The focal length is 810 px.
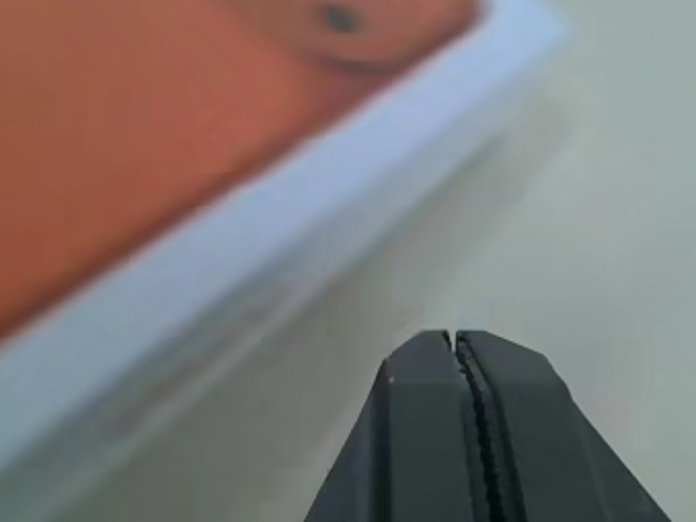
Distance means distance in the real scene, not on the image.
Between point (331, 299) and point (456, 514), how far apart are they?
2.90 inches

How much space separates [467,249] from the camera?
15.2cm

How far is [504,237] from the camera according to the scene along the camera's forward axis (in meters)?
0.156

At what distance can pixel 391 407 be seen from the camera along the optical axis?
0.239ft

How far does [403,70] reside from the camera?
5.36 inches

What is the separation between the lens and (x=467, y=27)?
5.78 inches

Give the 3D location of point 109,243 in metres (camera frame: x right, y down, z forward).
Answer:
(-0.030, -0.002, 0.104)

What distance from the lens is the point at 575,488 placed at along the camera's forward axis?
65 millimetres

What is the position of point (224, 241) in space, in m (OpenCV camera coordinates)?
(-0.016, -0.003, 0.111)

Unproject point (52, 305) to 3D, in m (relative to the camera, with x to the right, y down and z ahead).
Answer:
(-0.036, 0.005, 0.099)

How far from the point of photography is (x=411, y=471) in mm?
66

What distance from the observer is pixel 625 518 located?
0.064 metres

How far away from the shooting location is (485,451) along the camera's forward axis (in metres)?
0.071
